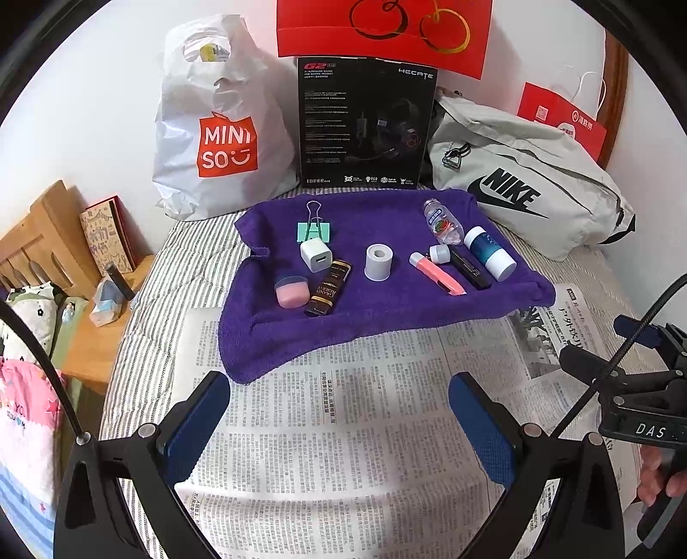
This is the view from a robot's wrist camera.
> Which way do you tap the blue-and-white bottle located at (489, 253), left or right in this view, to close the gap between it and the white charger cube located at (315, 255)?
left
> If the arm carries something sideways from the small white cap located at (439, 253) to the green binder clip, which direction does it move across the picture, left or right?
left
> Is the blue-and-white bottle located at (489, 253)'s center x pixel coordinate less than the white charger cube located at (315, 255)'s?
no
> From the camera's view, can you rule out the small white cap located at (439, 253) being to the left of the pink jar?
yes
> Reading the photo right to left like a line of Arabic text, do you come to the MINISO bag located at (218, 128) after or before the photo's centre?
after
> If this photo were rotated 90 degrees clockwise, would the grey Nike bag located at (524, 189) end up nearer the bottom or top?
bottom
